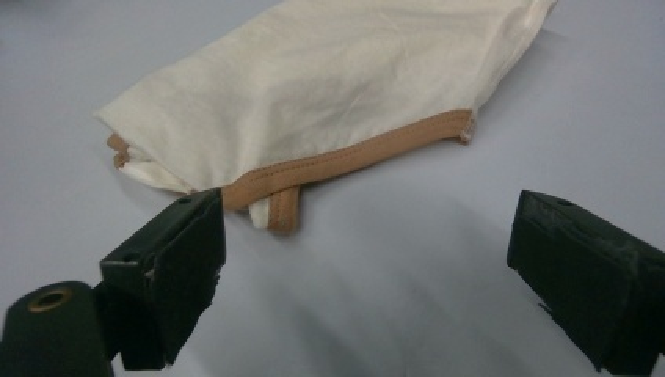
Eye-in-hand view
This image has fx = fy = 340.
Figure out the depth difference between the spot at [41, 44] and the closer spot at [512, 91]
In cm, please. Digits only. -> 6.5
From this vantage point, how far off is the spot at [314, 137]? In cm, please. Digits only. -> 16.5
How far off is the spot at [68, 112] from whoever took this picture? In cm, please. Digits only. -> 20.0
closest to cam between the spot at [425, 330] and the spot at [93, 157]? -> spot at [425, 330]
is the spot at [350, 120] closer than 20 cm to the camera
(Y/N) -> Y.
